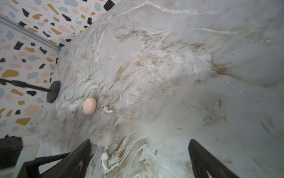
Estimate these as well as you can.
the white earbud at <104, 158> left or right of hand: left
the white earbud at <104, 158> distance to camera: 0.227 m
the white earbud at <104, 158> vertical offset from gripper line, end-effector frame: down: 0.150 m
